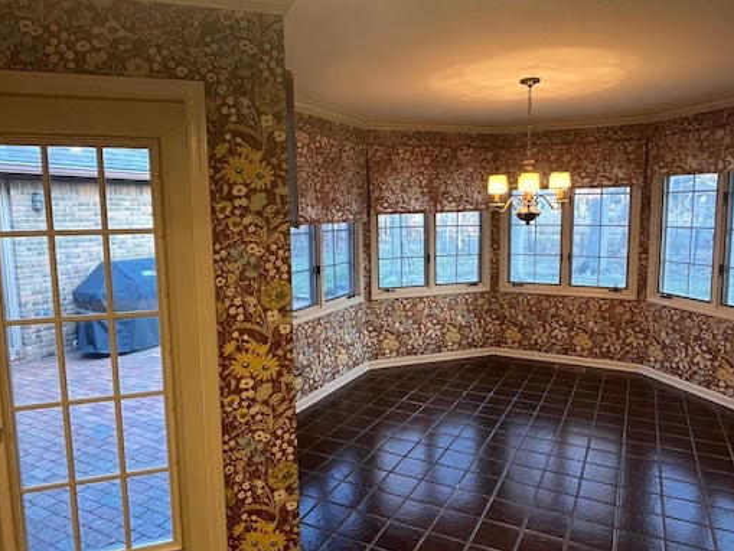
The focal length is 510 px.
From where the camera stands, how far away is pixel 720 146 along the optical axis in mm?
3926

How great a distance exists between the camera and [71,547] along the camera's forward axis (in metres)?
2.08

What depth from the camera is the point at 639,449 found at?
3414 millimetres

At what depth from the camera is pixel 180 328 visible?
2070mm

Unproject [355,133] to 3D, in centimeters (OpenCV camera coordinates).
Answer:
(-10, -134, 476)

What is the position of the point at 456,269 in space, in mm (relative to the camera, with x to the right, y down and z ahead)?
(984, -73, 5500)

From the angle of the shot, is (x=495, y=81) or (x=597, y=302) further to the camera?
(x=597, y=302)

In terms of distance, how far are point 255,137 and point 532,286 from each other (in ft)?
13.4

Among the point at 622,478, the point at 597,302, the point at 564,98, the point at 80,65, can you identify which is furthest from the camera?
the point at 597,302

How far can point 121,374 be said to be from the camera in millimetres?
2040

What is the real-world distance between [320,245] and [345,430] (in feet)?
5.17

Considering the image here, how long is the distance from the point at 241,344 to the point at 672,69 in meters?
3.04

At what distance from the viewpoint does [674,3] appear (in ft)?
6.77

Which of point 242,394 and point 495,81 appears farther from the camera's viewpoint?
point 495,81

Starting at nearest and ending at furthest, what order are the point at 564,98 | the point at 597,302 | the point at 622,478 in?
the point at 622,478 < the point at 564,98 < the point at 597,302

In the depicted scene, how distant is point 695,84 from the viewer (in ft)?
11.3

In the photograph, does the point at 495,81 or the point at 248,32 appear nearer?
the point at 248,32

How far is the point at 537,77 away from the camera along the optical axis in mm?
3225

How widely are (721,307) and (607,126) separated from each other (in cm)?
193

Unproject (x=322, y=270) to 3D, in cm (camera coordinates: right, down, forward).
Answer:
(-39, -5, 451)

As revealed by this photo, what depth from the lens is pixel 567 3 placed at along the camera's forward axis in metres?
2.08

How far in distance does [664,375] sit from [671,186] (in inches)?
69.6

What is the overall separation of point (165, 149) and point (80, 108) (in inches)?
12.2
